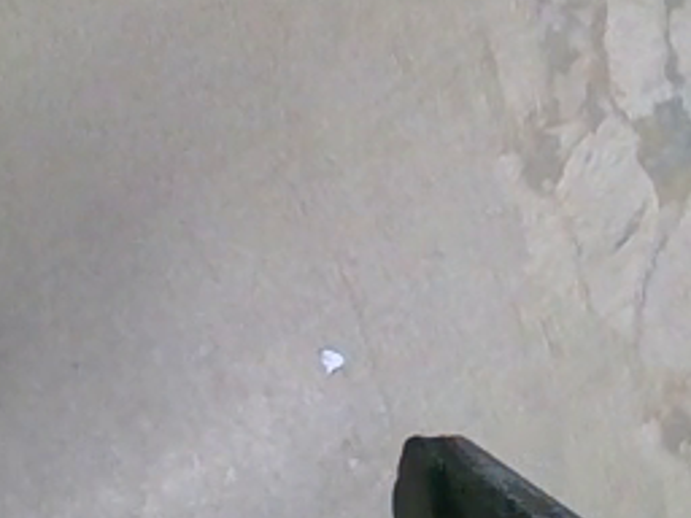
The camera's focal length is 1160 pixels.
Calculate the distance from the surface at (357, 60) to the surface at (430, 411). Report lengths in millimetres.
approx. 83 millimetres
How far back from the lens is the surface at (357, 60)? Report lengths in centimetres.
approx. 27.2 centimetres
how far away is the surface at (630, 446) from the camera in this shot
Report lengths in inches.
approx. 12.1 inches
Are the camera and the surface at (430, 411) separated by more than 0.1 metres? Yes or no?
yes
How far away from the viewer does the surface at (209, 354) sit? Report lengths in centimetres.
approx. 24.3 centimetres
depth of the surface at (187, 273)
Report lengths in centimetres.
approx. 24.2 centimetres
